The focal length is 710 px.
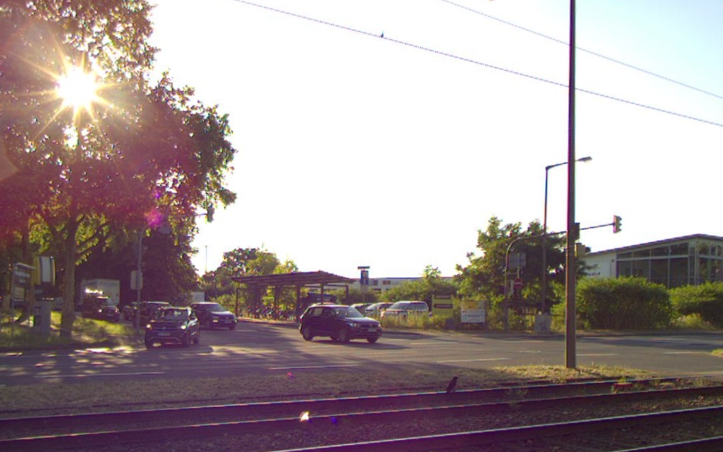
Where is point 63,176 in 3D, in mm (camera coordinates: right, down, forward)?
(-15759, -2623, 36139)

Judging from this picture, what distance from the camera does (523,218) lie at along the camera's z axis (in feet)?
158

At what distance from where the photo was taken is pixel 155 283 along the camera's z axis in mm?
75860

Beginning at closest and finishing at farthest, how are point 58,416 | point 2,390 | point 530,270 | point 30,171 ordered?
1. point 58,416
2. point 2,390
3. point 30,171
4. point 530,270

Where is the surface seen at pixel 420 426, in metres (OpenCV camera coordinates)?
(0.72, 2.42, 9.01)

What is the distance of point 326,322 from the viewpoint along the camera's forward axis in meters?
31.6

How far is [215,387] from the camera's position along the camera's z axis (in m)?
11.4

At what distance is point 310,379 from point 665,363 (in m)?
11.8

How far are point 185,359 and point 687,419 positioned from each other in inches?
489

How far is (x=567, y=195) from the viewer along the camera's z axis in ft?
61.6

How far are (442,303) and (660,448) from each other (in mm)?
37019

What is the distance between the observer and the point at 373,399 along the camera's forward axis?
1191 centimetres

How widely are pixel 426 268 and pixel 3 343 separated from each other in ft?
166

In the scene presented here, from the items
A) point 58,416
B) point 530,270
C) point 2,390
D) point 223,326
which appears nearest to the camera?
point 58,416

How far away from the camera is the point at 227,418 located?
9.57m

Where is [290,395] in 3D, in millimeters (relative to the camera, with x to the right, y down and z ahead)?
(-1184, 2692, 11643)

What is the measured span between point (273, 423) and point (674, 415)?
6.12 metres

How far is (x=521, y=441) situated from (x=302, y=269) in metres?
42.4

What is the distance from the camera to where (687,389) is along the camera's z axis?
14.8m

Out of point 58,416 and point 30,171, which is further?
point 30,171

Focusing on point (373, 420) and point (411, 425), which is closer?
point (411, 425)

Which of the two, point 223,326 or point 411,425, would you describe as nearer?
point 411,425

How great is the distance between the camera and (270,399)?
10595 mm
